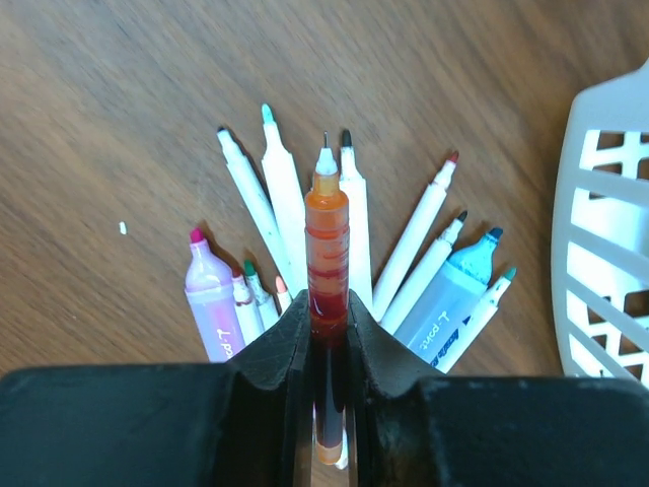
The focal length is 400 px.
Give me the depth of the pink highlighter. around 16.9 cm
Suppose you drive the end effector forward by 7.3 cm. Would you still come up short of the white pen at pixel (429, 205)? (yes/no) no
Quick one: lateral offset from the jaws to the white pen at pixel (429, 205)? right: 4.3 cm
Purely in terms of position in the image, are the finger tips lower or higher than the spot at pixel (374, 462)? higher
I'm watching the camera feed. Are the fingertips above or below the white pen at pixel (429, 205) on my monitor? below
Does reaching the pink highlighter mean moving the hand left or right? left
